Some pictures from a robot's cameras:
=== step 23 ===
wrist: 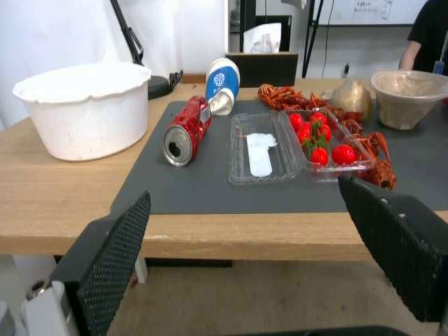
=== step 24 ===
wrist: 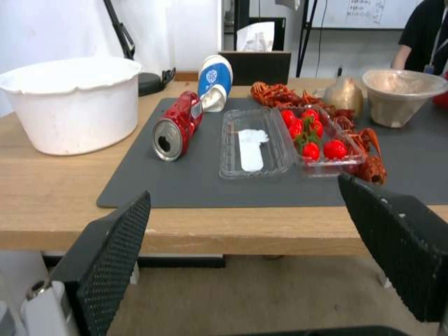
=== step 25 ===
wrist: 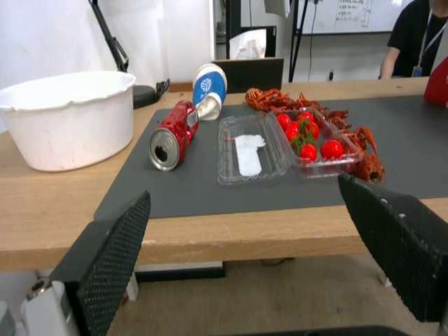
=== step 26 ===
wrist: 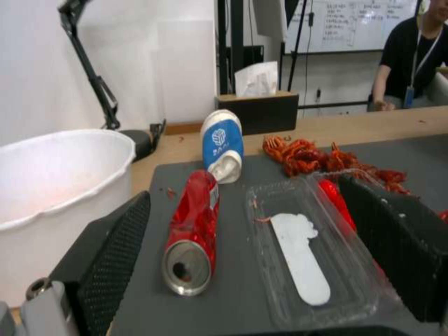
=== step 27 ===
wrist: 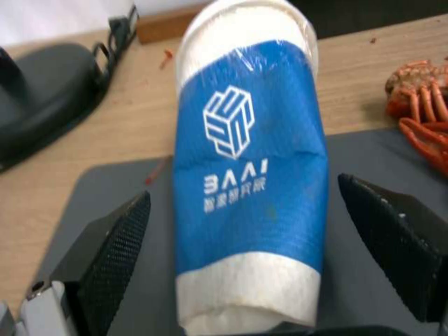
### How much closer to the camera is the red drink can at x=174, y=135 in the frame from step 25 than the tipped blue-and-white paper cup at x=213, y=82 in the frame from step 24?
215 millimetres

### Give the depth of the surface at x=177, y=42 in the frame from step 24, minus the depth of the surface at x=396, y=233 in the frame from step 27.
694 millimetres

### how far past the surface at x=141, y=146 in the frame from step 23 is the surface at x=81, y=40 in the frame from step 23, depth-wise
374 millimetres

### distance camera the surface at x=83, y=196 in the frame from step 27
224 millimetres

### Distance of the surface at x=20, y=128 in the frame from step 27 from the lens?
257 millimetres

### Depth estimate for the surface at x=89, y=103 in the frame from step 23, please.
352 millimetres

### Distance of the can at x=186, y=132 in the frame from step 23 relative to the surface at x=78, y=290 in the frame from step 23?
303 millimetres

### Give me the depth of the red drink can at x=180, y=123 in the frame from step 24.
368 millimetres

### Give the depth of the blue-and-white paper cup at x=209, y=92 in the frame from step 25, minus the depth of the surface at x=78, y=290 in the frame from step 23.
489 millimetres

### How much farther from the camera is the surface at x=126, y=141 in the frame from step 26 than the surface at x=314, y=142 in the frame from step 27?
240 millimetres

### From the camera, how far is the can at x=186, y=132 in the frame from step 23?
361 millimetres

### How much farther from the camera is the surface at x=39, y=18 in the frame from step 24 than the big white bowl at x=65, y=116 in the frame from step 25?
440 millimetres

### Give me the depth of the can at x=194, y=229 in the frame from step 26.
248 millimetres

